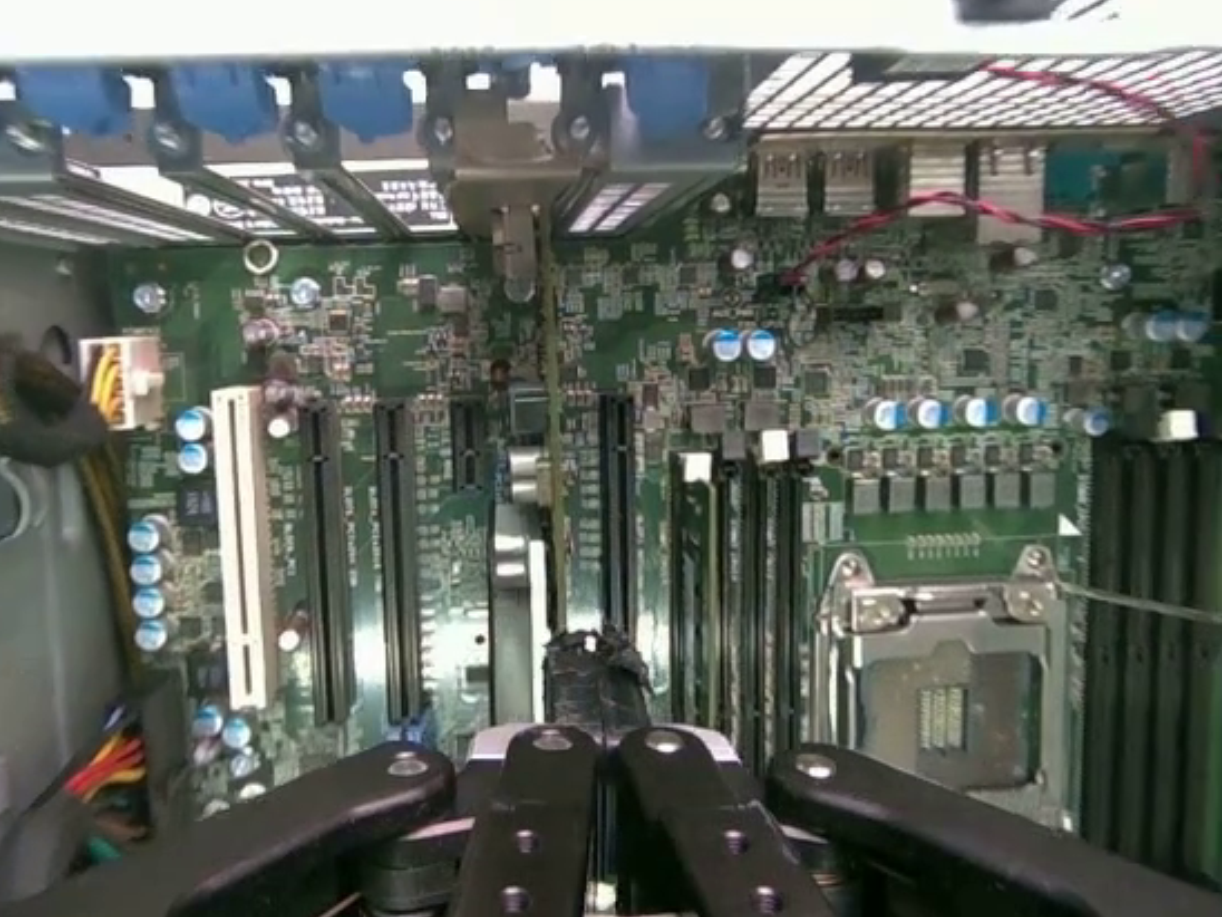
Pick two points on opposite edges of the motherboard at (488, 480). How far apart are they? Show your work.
Real span ≈ 27.4 cm
Edges: (130, 477), (1089, 487)
Span in pixels = √((1089 − 130)² + (487 − 477)²) = 959 px
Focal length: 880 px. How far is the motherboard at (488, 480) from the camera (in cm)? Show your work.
Depth = focal length × real span ÷ span in pixels = 880 × 27.4 ÷ 959 = 25.1 cm
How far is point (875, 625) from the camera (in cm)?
25.1
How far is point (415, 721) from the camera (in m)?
0.248
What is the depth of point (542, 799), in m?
0.093
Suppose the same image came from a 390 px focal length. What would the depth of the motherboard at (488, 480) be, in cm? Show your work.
Depth = focal length × real span ÷ span in pixels = 390 × 27.4 ÷ 959 = 11.1 cm
